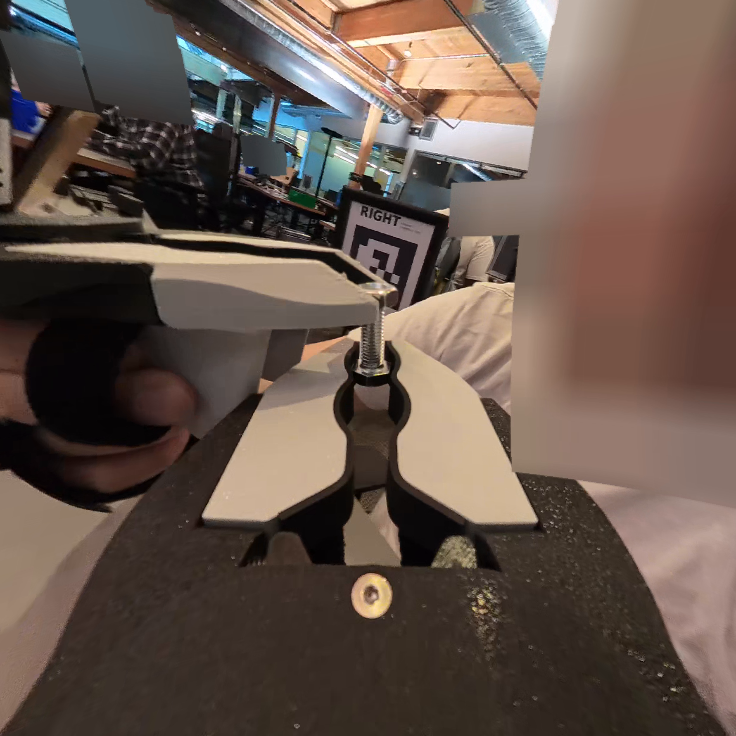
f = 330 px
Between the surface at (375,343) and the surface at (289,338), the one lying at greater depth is the surface at (289,338).
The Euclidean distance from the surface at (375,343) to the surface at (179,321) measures 5.6 centimetres.
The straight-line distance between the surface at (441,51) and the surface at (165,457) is 639.2 centimetres.
